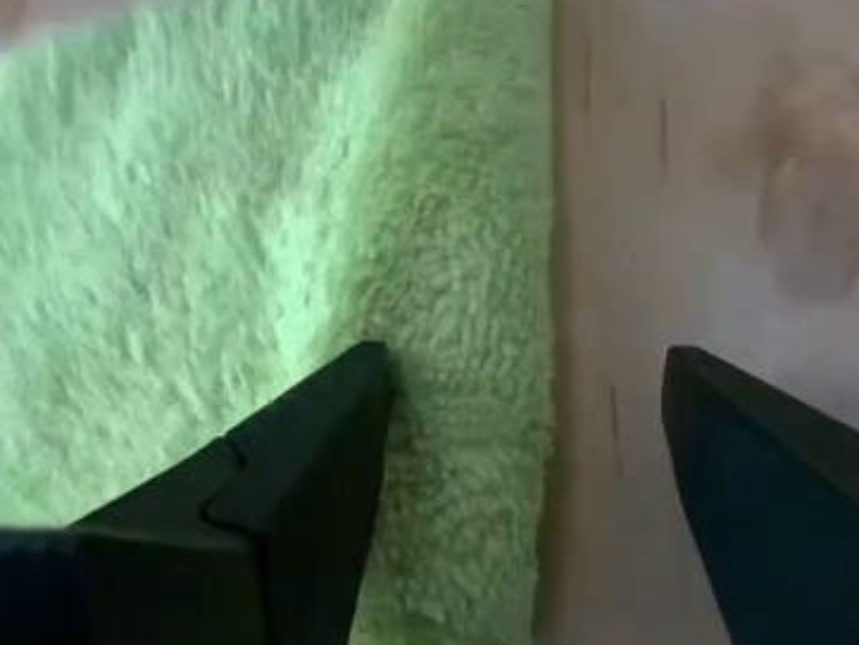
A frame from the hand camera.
Lateral shift needed to align the end effector with the green towel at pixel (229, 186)?
6.0 cm to the left.
In the wrist image, what vertical offset does the green towel have from the end effector's pointing axis?
1.4 cm up.
What's the approach-axis offset to the green towel from the fingertips?
5.6 cm.
